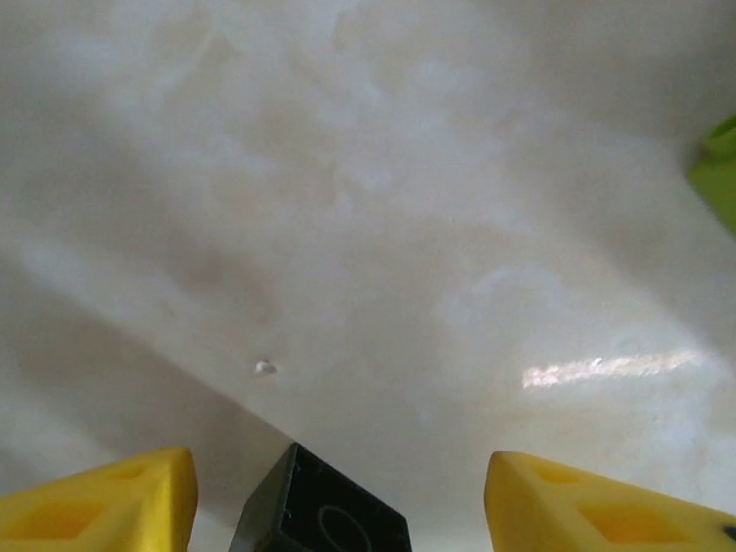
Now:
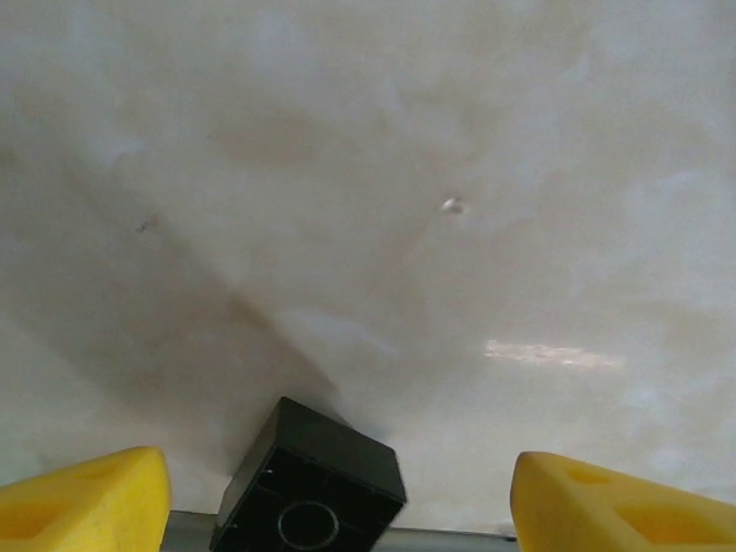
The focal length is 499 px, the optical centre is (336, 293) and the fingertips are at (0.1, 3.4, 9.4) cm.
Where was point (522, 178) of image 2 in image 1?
[325, 324]
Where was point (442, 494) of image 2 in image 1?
out of view
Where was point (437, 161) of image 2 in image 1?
[236, 331]
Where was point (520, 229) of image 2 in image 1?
[344, 372]
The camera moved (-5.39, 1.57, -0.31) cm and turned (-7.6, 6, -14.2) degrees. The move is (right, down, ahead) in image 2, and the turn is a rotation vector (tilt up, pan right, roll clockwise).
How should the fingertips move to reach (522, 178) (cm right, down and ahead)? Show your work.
Match in image 1: (325, 324)
Lens distortion: small
Corrected for the turn = (325, 324) rotated by (7.6, -6, 14.2) degrees = (274, 248)
Shift in x = 274 - 522 = -248 px
Pixels from centre = 274 - 336 = -62 px
Depth = (focal length * move right - pixels from centre * move ahead) / shift = (499 * (-5.39) - (-62) * (-0.31)) / (-248) = (-2689.61 - 19.22) / (-248) = -2708.83 / (-248) = 10.9 cm
Right of the camera = (x - centre x) * depth / focal length = (522 - 336) * 10.9 / 499 = 4.1 cm
Down from the camera = (y - centre y) * depth / focal length = (178 - 293) * 10.9 / 499 = -2.5 cm
From the fingertips = (right, down, depth) - fingertips = (4.1, -2.5, 10.9) - (0.1, 3.4, 9.4) = (4.0, -5.9, 1.5) cm
Would the fingertips close on that exact spot? no
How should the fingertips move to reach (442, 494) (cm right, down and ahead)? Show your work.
Match in image 1: out of view, so can't triangulate
Estimated depth: about 13.2 cm
Right of the camera = (x - centre x) * depth / focal length = (442 - 336) * 13.2 / 499 = 2.8 cm
Down from the camera = (y - centre y) * depth / focal length = (494 - 293) * 13.2 / 499 = 5.3 cm
From the fingertips = (right, down, depth) - fingertips = (2.8, 5.3, 13.2) - (0.1, 3.4, 9.4) = (2.7, 1.9, 3.8) cm
Would the fingertips close on that exact spot? no
